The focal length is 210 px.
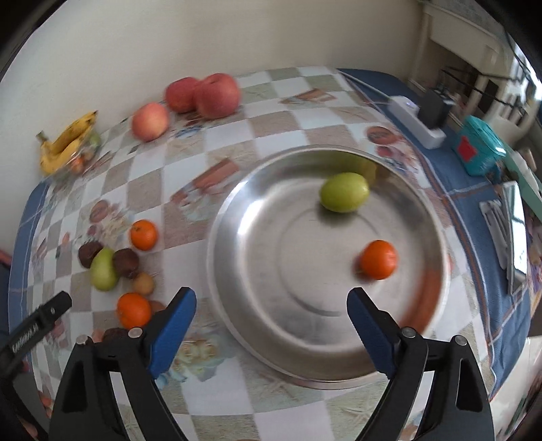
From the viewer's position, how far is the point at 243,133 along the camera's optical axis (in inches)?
10.34

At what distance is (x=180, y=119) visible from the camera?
315 mm

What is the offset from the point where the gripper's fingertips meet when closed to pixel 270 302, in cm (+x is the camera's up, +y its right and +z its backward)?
(-2.5, 0.0, -5.1)

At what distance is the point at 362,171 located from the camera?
208 mm

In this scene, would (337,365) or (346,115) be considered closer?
(337,365)

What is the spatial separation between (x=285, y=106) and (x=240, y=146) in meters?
0.120

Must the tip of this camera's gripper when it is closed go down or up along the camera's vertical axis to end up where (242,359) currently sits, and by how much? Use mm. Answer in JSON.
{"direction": "down", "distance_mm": 77}

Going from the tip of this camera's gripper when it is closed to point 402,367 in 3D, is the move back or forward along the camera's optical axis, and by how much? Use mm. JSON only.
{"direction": "back", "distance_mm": 81}

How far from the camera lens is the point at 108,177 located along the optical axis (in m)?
0.268

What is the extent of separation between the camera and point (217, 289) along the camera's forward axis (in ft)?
0.526

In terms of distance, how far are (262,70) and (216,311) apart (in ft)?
1.543

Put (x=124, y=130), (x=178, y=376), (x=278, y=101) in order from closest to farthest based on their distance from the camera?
(x=178, y=376), (x=278, y=101), (x=124, y=130)

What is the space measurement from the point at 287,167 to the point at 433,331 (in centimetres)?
23.8

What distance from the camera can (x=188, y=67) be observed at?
31.2 cm

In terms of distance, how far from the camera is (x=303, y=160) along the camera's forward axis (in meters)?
0.212

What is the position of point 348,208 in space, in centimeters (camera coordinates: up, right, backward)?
(2.3, 7.6, -18.9)

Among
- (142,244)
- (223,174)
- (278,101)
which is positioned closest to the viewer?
(142,244)

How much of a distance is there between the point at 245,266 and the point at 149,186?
18.0 cm

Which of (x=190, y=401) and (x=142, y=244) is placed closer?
(x=190, y=401)

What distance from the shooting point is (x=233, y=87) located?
0.257 metres

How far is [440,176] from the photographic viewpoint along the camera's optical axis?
210 millimetres

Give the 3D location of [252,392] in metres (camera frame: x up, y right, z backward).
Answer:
(-0.143, -0.015, -0.147)

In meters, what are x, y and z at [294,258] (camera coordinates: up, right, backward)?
(-0.024, 0.024, -0.196)

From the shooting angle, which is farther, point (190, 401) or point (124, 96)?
point (124, 96)

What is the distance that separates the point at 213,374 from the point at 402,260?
21.7 cm

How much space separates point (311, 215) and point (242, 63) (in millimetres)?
382

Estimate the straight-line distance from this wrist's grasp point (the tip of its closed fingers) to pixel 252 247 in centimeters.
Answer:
7.8
